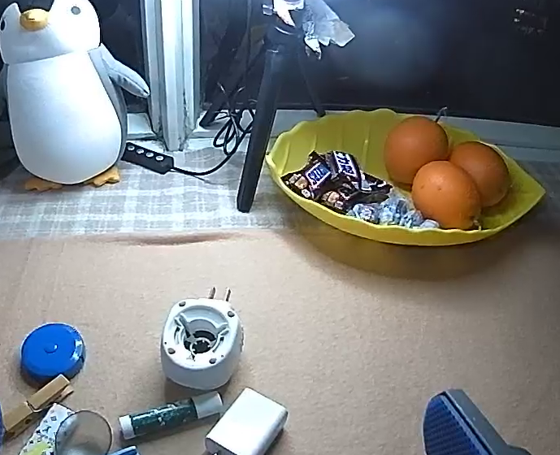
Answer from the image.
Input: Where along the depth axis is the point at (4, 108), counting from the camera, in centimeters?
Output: It's about 47.3cm away.
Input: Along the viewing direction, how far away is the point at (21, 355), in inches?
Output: 13.1in from the camera.
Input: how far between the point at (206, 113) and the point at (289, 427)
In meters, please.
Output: Somewhere around 0.391m.
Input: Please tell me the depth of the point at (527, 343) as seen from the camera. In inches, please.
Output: Its depth is about 15.9in.
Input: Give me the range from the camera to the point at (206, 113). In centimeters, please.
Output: The depth is 58.9cm.
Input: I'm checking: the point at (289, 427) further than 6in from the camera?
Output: Yes.
